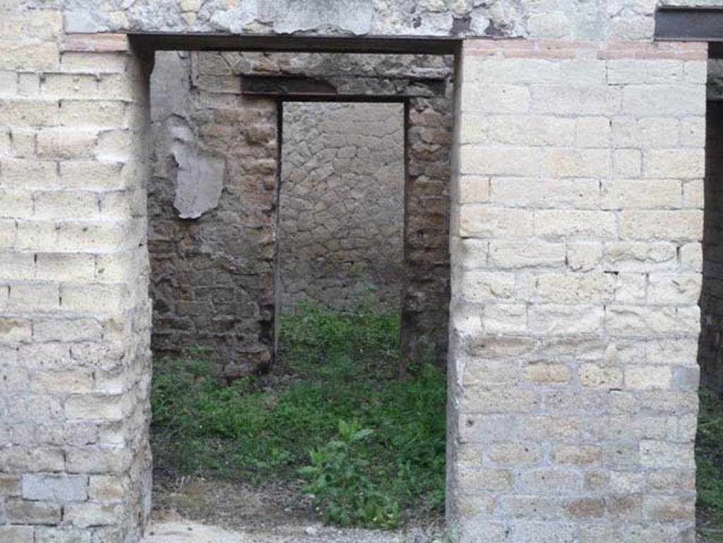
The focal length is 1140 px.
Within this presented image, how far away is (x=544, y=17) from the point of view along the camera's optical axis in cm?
509

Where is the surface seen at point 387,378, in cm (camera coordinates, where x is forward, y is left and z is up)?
(947, -21, -89)

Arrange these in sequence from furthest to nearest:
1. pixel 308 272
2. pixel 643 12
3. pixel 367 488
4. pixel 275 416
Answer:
pixel 308 272
pixel 275 416
pixel 367 488
pixel 643 12

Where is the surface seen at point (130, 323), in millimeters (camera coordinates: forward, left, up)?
(5258, 1068, -241)

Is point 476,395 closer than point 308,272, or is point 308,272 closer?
point 476,395

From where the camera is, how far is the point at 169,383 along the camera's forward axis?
7.77 meters

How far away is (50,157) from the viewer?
16.7 feet

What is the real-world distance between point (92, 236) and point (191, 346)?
3805mm

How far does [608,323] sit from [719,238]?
439 centimetres

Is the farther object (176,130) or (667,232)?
(176,130)

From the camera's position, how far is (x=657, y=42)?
5.11 metres

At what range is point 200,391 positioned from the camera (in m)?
8.09

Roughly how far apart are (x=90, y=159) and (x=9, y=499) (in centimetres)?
159

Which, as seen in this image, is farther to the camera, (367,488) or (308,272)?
(308,272)

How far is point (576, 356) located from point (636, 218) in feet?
2.24

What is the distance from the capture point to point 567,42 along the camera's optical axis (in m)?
5.09

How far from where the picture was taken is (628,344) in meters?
5.19

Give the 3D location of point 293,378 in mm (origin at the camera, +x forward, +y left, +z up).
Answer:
(9359, 560, -876)

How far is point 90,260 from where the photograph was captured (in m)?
5.09

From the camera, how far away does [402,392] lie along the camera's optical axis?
8148 millimetres

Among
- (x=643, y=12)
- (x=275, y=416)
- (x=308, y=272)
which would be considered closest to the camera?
(x=643, y=12)

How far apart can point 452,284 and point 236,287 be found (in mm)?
3706

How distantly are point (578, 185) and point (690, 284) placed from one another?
26.7 inches
